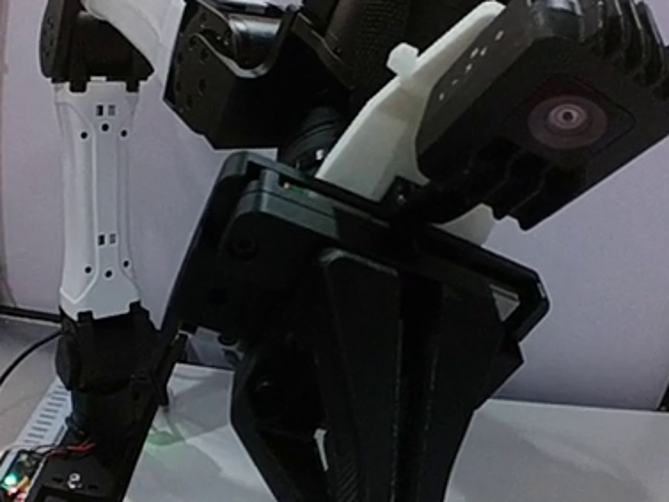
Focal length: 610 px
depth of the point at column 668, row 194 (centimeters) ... 71.0
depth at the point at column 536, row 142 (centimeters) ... 11.5
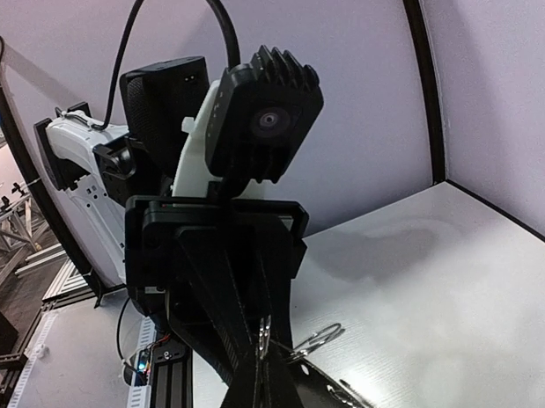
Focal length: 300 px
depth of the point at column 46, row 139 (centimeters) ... 34.3
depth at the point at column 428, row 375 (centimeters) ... 32.6
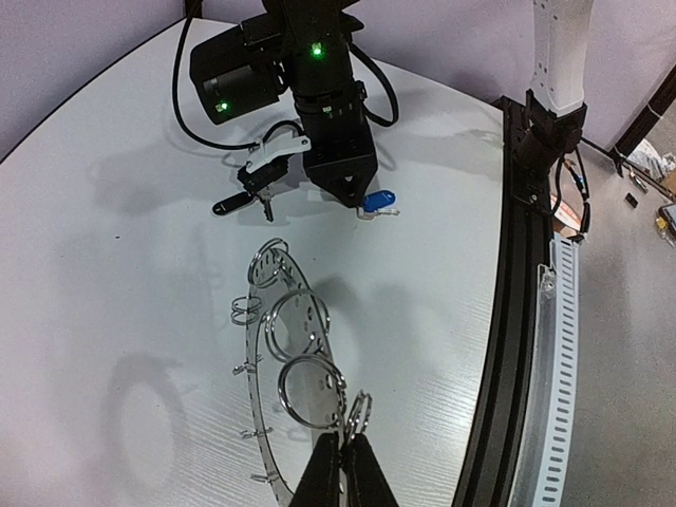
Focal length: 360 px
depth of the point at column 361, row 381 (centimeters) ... 31.0
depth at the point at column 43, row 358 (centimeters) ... 26.5
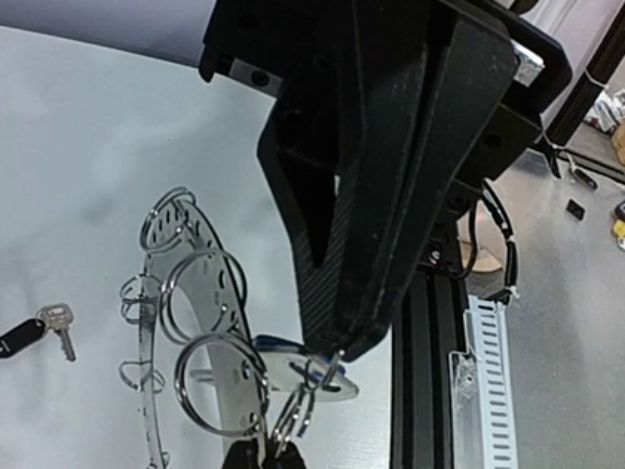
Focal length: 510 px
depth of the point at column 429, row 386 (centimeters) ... 43.8
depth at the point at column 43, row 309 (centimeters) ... 37.1
